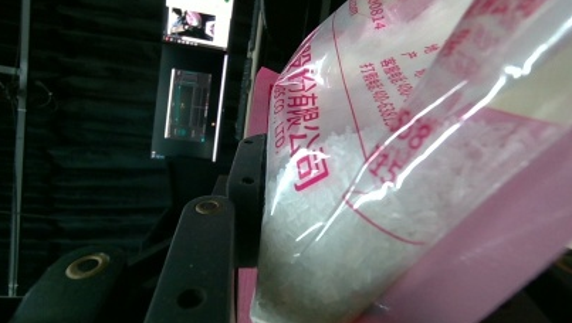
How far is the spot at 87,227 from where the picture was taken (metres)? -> 2.045 metres
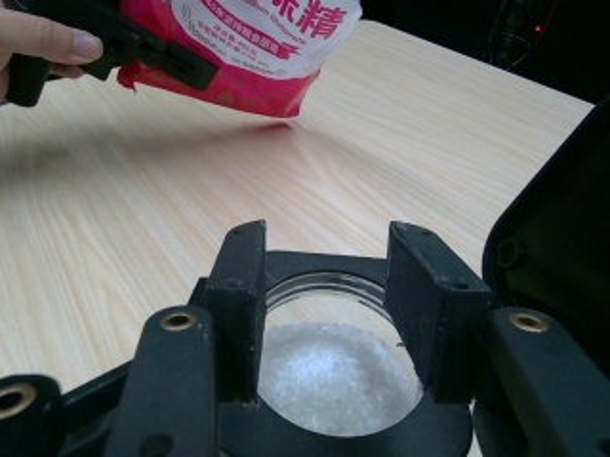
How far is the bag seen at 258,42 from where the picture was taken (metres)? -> 0.275 metres
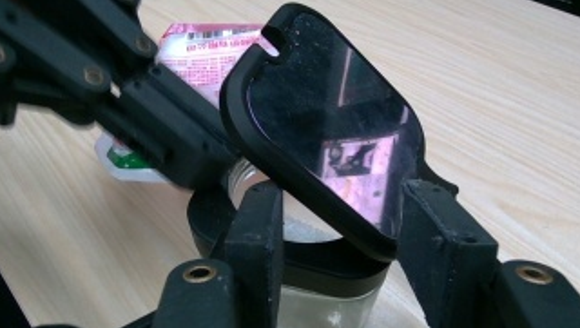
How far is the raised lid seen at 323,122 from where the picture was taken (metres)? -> 0.132 metres
